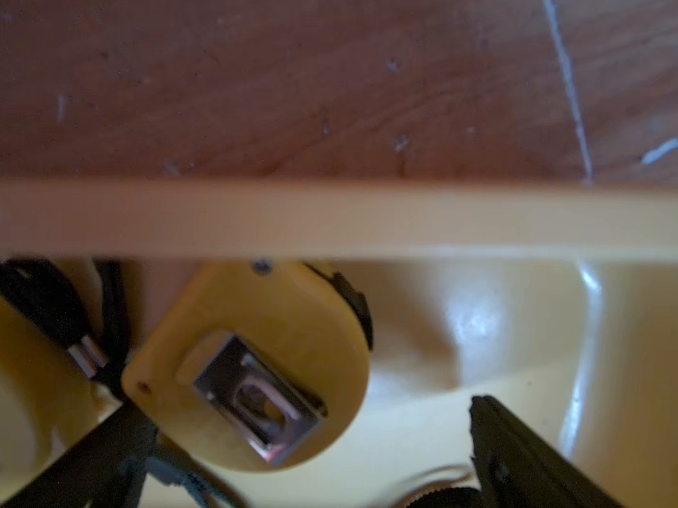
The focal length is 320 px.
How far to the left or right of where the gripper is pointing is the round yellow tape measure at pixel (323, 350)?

Right by 0.4 cm

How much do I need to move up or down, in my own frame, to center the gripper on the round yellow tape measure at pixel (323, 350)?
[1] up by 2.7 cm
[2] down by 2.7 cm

1

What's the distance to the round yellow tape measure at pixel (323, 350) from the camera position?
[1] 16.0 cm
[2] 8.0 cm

2

